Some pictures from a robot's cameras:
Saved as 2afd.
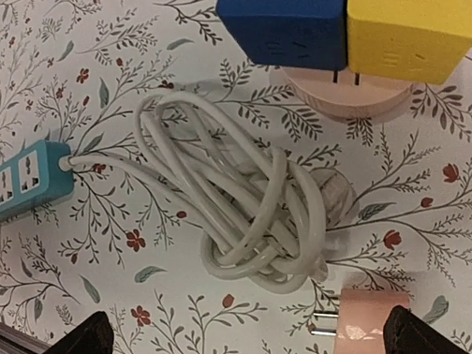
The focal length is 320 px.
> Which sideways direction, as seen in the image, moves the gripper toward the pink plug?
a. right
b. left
a.
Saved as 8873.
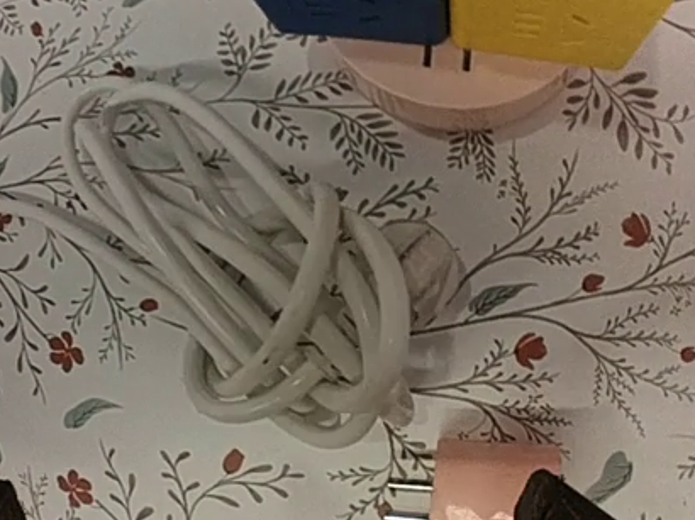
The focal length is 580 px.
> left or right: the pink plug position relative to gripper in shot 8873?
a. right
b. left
a.
